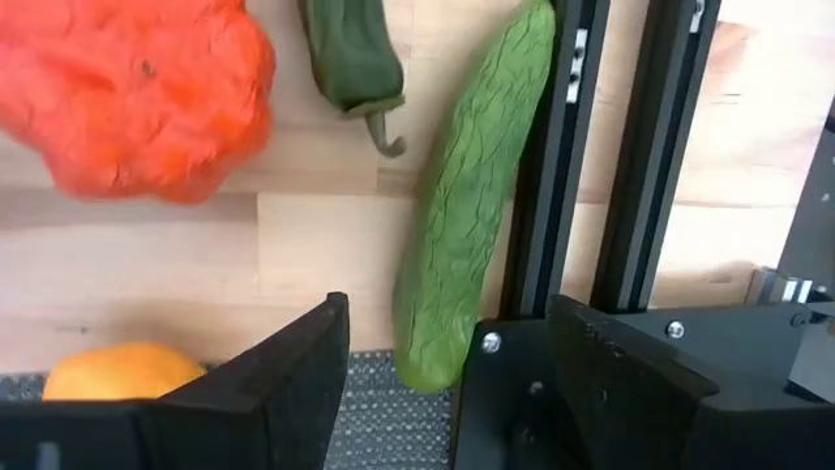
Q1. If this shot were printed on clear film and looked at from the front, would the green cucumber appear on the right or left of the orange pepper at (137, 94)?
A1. right

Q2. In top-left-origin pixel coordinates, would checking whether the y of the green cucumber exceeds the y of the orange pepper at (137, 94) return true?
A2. yes

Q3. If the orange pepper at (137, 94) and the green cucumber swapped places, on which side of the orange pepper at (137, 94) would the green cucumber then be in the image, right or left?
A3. left

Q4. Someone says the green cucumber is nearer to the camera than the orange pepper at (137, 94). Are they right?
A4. no

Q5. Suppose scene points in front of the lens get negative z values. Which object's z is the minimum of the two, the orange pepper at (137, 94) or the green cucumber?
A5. the green cucumber

